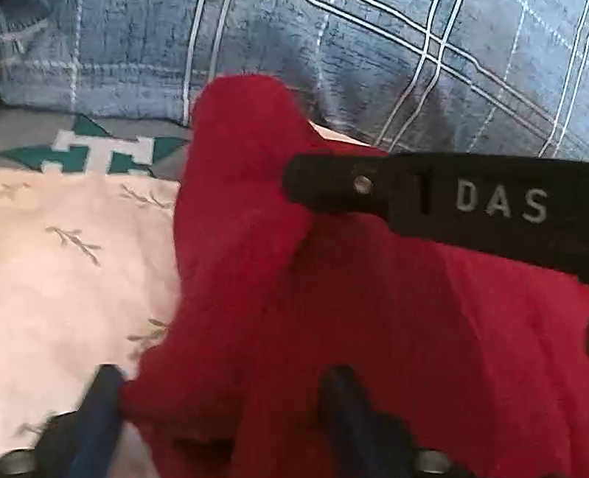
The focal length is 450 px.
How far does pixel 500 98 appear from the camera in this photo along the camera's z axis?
0.314m

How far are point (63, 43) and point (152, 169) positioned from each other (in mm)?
103

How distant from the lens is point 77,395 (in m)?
0.124

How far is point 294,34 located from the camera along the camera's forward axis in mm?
251

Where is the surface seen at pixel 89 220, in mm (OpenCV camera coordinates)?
(-84, -8, 175)

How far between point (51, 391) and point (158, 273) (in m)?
0.063

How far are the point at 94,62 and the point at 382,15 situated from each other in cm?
18.2

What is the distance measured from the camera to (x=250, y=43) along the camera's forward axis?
0.826 ft

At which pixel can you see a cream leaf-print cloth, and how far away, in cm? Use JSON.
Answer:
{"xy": [26, 306], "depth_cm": 13.8}

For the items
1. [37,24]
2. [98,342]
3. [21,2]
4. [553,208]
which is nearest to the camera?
[553,208]

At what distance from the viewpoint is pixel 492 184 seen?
0.228 ft

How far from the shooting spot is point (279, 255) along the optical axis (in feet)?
0.408

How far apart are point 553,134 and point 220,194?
0.325 m

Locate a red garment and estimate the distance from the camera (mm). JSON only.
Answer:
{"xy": [321, 335], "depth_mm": 122}

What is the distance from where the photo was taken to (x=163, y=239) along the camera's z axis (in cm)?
18.3

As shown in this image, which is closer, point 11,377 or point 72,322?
point 11,377

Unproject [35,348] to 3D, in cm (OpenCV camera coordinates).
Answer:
(-8.5, 3.6, 12.9)

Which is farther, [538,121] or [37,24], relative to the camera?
[538,121]

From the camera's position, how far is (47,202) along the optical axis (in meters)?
0.177
